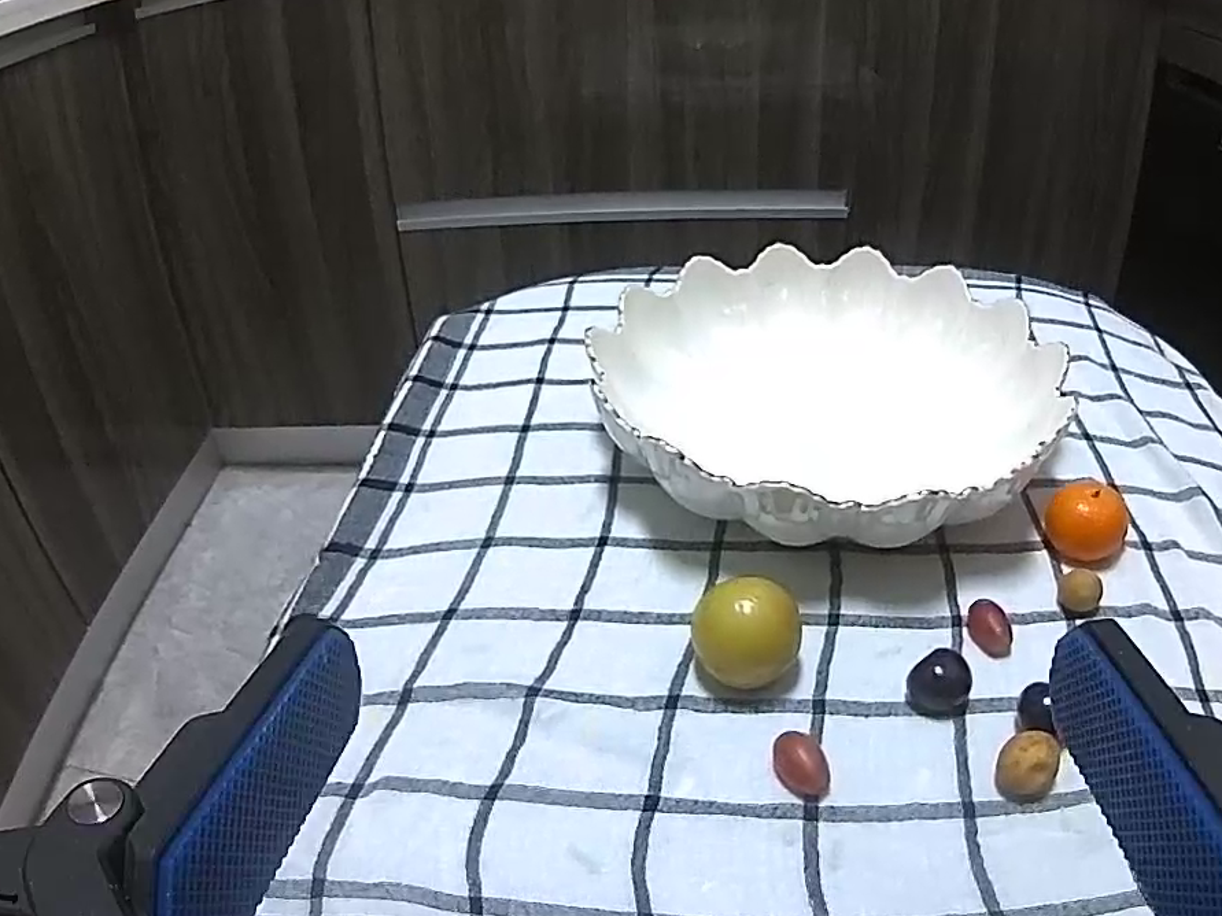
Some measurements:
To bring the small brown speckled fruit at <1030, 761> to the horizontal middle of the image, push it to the left.
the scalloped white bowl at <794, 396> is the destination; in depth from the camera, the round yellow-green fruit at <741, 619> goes farther
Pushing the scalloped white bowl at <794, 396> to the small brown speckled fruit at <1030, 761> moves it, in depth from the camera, closer
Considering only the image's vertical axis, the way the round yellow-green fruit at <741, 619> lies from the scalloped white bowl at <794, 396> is down.
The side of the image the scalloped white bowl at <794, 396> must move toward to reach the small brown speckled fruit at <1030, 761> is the right.
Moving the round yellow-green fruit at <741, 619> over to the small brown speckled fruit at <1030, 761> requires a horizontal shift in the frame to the right.
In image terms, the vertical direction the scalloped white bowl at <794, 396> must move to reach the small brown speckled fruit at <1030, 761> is down.
